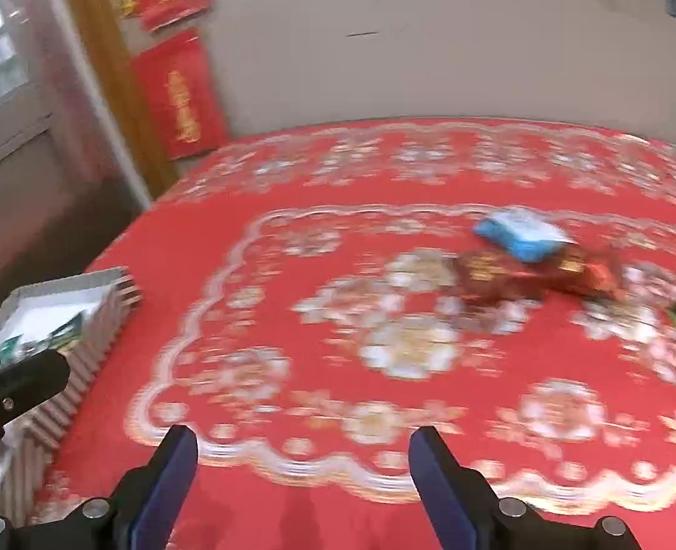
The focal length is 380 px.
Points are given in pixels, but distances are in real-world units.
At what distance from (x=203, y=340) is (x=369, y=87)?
0.521m

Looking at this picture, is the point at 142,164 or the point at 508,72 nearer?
the point at 508,72

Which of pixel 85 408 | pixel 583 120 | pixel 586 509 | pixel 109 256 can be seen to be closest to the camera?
pixel 586 509

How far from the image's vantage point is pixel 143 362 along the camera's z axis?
269 millimetres

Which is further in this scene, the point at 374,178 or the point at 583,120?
the point at 583,120

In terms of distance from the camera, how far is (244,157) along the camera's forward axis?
599 mm

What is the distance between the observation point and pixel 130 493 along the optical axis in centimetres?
6.8

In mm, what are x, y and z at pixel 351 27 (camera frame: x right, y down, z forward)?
(33, -413, 540)

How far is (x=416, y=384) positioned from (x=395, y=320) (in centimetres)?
5.4

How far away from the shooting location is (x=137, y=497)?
6.7 cm

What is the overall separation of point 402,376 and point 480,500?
15.0 centimetres

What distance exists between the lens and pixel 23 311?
37.0 centimetres

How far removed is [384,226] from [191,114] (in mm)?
547

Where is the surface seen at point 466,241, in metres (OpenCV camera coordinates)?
(0.110, -0.031, 0.316)

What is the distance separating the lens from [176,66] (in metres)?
0.632

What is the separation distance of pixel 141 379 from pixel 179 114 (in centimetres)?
62.8

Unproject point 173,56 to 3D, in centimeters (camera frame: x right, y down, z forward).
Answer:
(-30.5, -44.7, 61.8)

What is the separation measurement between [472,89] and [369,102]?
0.590 feet

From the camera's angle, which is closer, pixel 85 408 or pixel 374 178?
pixel 85 408

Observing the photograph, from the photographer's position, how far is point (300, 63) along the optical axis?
1.967 ft

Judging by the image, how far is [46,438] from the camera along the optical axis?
7.87 inches

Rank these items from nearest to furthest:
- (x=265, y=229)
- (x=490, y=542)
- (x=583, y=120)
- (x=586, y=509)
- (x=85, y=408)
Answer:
(x=490, y=542) → (x=586, y=509) → (x=85, y=408) → (x=265, y=229) → (x=583, y=120)

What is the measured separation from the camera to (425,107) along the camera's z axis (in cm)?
60.0
